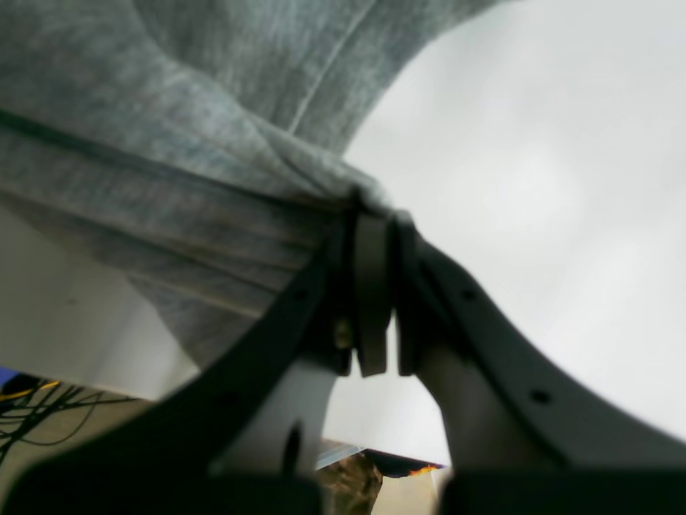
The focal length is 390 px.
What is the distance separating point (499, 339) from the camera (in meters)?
0.068

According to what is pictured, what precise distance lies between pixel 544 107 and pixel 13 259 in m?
0.185

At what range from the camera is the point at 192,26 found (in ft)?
0.360

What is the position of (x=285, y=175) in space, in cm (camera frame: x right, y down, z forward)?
(-1.6, -2.3, 11.5)

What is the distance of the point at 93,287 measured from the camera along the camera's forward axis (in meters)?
0.144

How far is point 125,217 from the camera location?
12.0cm

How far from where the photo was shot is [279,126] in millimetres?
117

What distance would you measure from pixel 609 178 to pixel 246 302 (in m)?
0.137

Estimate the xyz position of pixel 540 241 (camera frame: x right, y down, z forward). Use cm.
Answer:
(7.6, -0.6, 14.3)

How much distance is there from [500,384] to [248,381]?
3.9 centimetres

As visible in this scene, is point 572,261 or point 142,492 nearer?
point 142,492

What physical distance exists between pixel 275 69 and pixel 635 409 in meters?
0.211

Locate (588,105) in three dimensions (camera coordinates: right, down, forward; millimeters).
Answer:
(85, -53, 127)

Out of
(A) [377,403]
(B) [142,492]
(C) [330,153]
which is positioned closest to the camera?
(B) [142,492]

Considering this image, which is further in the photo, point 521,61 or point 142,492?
point 521,61

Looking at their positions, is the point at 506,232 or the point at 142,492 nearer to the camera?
the point at 142,492

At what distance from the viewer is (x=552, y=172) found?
13.4 centimetres

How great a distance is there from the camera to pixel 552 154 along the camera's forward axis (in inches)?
5.21

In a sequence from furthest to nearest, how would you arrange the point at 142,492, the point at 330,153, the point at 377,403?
the point at 377,403 → the point at 330,153 → the point at 142,492

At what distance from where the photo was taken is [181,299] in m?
0.136

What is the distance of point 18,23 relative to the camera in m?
0.105

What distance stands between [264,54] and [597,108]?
0.365ft

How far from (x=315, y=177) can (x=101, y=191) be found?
61mm
